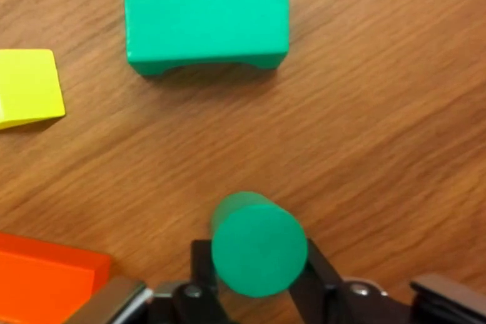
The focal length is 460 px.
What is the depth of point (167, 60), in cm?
16.8
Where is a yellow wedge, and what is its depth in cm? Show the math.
Position in the image: (17, 88)
Edge pixels: (6, 49), (22, 124)
Apparent size = sqrt((22 - 6)**2 + (124 - 49)**2) = 77 px
Physical size ~ 3.1 cm
Depth = focal length * physical size / apparent size = 460 * 3.1 / 77 = 18.5 cm
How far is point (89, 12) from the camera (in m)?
0.197
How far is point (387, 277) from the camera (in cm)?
19.8
